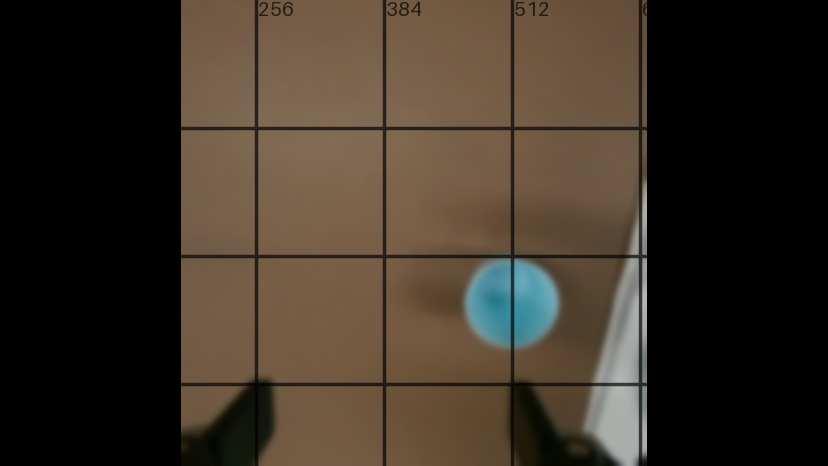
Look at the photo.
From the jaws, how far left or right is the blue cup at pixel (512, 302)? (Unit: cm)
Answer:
My estimate is 10.9 cm right.
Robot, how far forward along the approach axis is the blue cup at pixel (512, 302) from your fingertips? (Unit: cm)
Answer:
Something like 24.6 cm.
